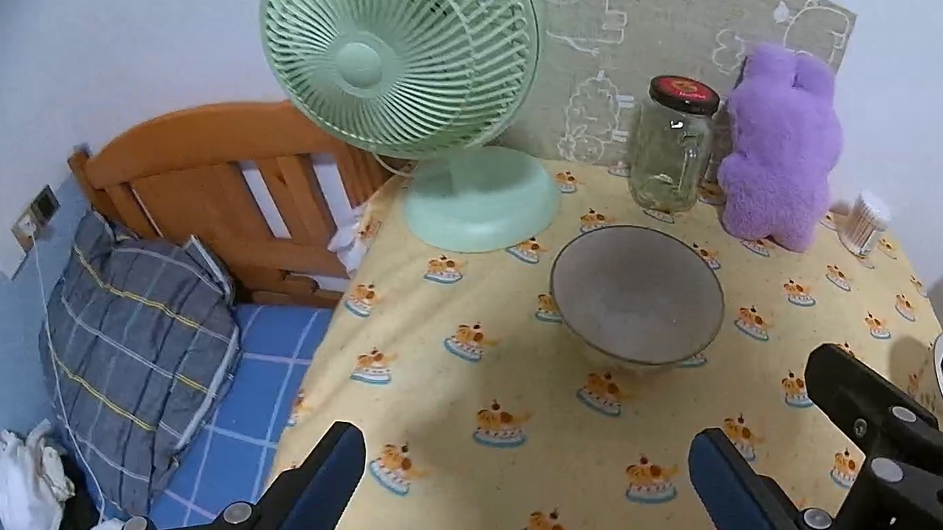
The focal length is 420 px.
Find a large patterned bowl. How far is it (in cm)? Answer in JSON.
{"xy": [637, 298], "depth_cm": 30.7}
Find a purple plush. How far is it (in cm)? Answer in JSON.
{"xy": [781, 156], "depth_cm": 34.2}
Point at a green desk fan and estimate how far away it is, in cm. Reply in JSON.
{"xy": [399, 42], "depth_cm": 20.1}
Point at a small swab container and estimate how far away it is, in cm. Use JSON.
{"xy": [869, 224], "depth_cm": 37.4}
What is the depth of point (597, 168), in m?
0.487
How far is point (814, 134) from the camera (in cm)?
31.9
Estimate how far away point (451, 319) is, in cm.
35.1
